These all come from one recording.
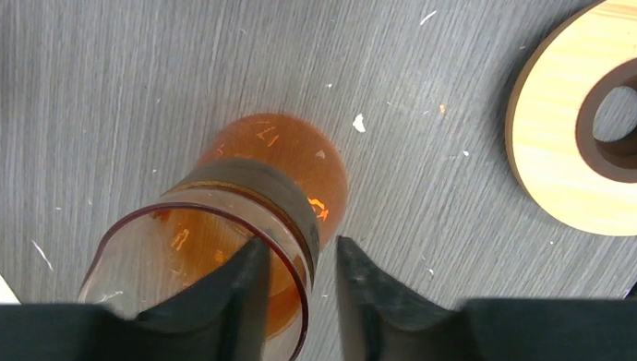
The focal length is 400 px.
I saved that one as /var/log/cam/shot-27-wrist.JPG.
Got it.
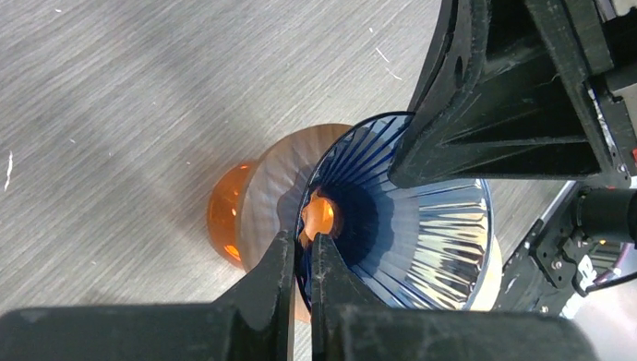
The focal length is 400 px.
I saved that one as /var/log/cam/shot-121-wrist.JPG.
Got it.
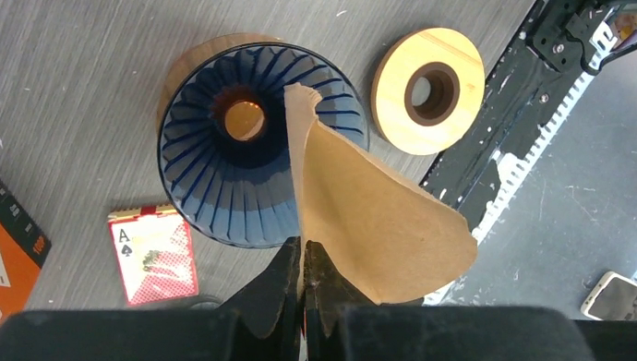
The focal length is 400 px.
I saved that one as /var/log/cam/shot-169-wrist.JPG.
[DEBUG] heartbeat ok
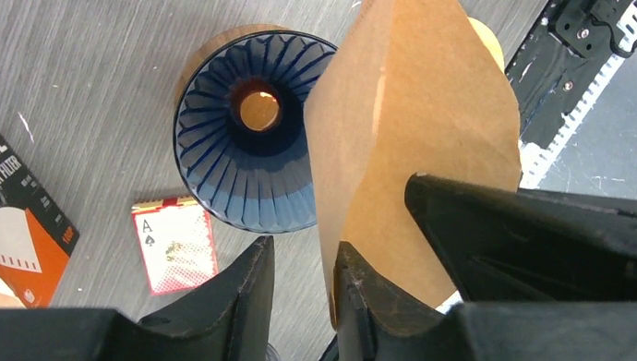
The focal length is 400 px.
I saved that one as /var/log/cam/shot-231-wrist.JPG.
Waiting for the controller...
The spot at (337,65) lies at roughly 15.9 cm from the camera.
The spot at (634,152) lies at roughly 51.7 cm from the camera.
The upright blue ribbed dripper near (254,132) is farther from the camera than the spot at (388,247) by 9.9 cm.
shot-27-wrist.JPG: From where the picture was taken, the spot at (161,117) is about 24.0 cm away.
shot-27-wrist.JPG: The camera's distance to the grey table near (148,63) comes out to 23.1 cm.
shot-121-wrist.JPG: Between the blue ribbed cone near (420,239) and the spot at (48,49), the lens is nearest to the blue ribbed cone near (420,239).
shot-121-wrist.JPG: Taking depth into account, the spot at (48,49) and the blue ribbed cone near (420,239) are 26.8 cm apart.
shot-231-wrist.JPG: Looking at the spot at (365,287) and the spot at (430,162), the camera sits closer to the spot at (365,287).
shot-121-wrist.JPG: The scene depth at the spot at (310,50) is 35.0 cm.
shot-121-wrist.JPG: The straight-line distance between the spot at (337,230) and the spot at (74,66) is 21.4 cm.
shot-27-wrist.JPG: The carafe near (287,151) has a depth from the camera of 21.2 cm.
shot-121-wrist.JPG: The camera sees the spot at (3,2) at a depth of 25.5 cm.
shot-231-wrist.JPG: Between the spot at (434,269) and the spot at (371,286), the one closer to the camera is the spot at (371,286).
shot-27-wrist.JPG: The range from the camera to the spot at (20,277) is 28.4 cm.
